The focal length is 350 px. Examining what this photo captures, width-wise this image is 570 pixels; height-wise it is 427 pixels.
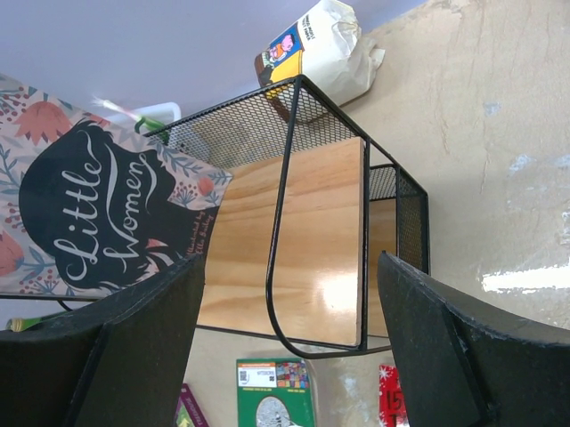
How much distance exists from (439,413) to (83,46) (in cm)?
63.9

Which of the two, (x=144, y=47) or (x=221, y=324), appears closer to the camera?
(x=221, y=324)

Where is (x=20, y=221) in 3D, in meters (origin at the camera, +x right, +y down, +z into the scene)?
(-0.170, 0.002, 0.218)

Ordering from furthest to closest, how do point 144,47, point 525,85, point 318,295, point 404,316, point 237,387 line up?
point 144,47
point 237,387
point 525,85
point 318,295
point 404,316

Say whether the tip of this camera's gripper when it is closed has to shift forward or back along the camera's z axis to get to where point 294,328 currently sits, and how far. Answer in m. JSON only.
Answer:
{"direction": "forward", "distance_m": 0.109}

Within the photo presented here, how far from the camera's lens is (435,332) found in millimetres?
87

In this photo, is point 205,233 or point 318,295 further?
point 205,233

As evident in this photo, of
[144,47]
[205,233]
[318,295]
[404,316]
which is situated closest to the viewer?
[404,316]

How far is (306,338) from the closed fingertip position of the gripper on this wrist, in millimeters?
123

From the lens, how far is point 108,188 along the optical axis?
258 millimetres

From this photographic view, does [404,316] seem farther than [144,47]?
No

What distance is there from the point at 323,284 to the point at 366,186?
0.254ft

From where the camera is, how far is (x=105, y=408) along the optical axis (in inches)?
2.84

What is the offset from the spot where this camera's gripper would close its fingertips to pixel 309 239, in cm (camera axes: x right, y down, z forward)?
(1.5, -0.2, 11.9)

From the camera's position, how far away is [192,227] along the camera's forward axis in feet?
1.051

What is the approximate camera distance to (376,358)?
385 millimetres

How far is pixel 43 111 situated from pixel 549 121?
42.7 cm

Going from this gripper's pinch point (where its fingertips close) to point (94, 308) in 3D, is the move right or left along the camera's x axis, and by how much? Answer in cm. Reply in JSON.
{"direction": "left", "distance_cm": 4.8}

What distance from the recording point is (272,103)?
0.229 meters

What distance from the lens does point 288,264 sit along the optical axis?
0.275m

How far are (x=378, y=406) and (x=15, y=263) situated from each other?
1.104 ft

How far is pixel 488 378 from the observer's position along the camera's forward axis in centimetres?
6.4

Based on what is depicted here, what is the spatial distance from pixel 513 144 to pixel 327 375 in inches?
12.75

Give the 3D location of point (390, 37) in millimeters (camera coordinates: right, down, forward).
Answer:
(133, -245, 469)

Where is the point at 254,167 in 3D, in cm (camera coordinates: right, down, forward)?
(-3.5, -4.7, 32.4)

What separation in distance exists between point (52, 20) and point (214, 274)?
440 mm

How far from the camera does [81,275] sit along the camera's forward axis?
247 millimetres
